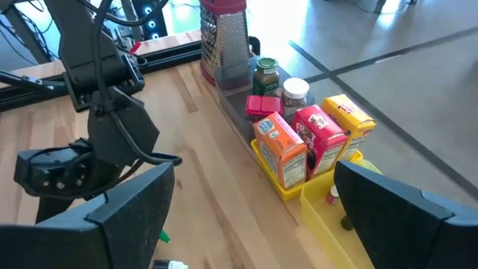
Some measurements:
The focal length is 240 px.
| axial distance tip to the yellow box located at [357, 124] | 22 centimetres |
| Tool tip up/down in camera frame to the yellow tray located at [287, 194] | down |
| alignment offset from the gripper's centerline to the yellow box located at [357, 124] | right by 16 centimetres; down by 5 centimetres |
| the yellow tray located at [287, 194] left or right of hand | right |
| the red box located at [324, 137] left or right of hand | right |
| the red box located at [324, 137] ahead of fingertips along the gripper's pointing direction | 21 centimetres |
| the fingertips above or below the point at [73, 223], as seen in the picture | above |
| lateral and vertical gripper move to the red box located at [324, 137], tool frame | right by 11 centimetres; down by 7 centimetres |
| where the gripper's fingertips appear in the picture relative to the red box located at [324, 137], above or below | below |
